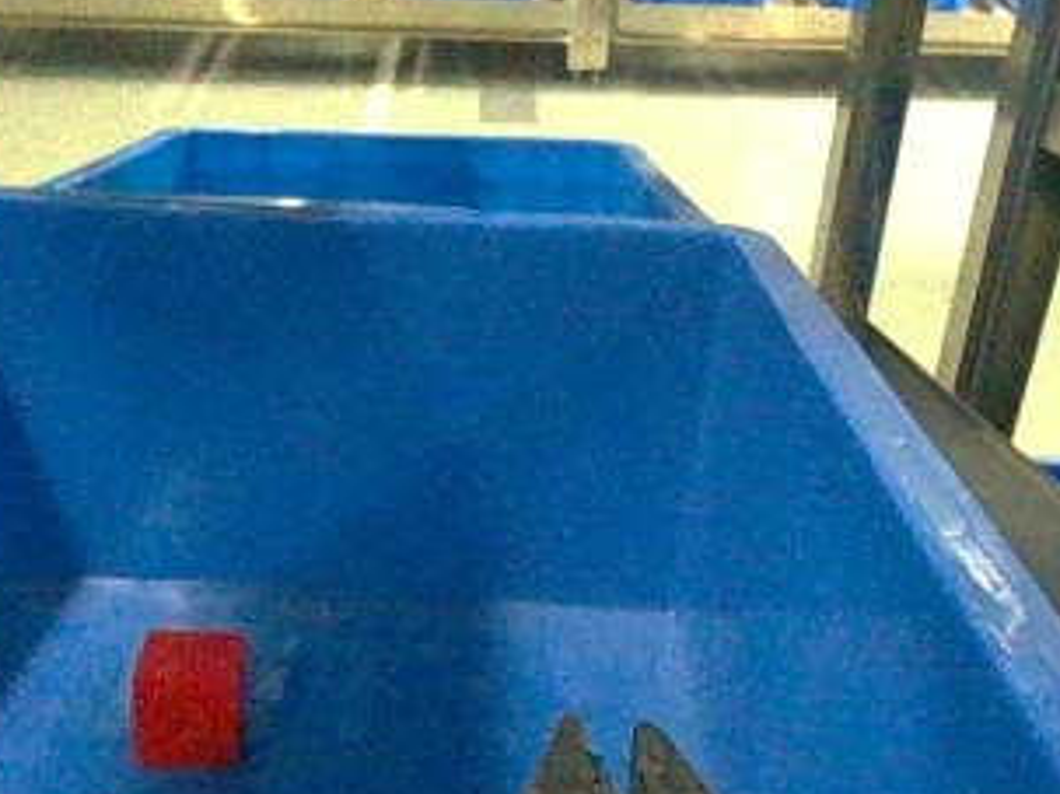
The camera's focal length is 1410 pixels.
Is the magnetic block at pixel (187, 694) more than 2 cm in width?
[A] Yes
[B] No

[A] Yes

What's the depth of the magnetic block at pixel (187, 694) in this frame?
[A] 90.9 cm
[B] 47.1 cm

[B] 47.1 cm

